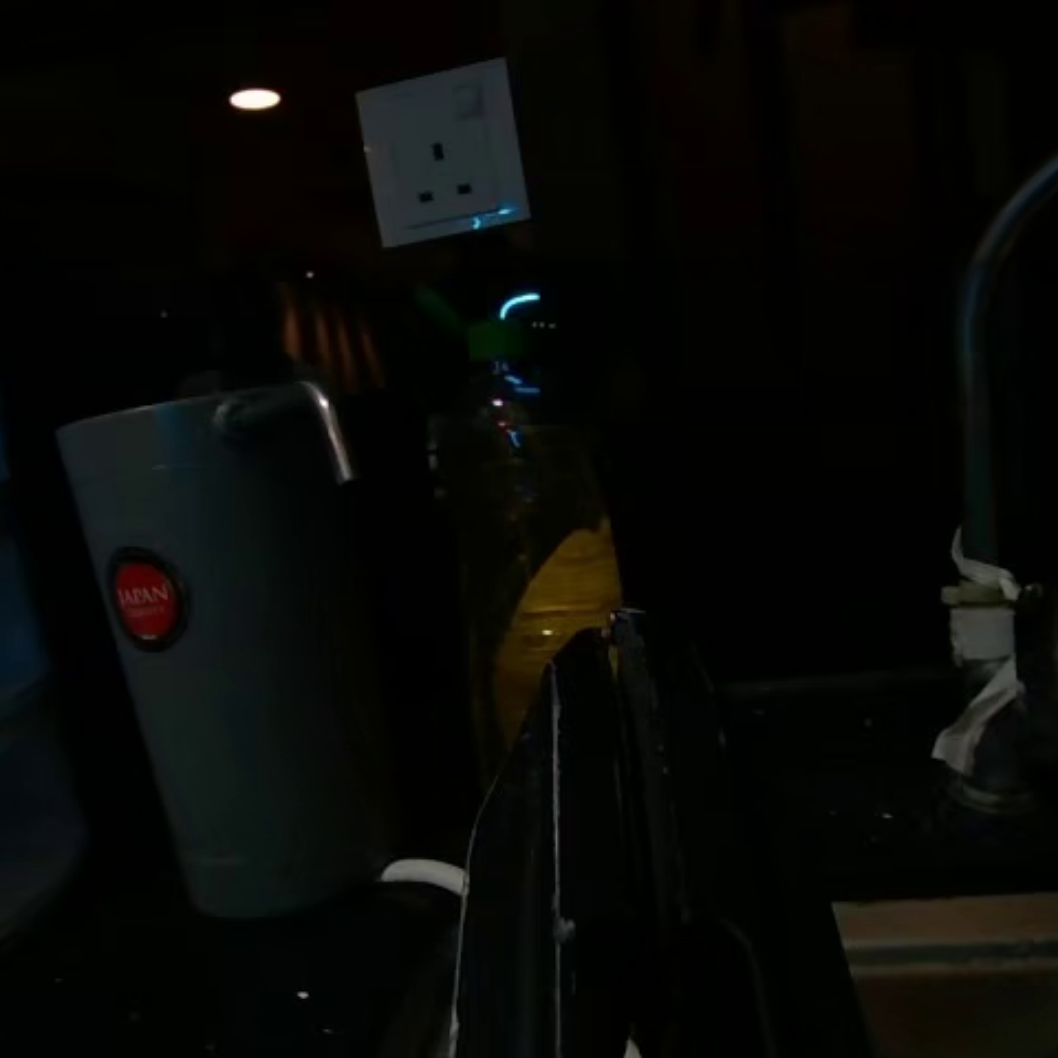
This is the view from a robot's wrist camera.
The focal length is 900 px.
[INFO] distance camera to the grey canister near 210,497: 38.1 cm
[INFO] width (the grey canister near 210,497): 10.9 cm
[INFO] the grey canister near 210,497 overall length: 23.3 cm
